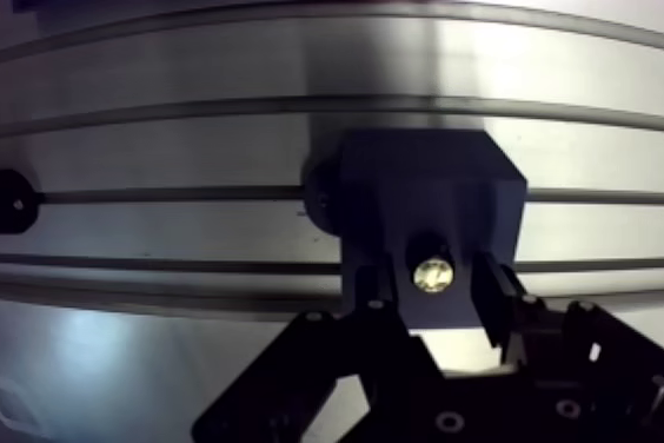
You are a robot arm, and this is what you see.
* **the bolt camera range:** 177 millimeters
* **width of the bolt:** 16 millimeters
* **range to the slotted table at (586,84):** 213 millimeters
* **estimated depth of the dark blue block:** 170 millimeters
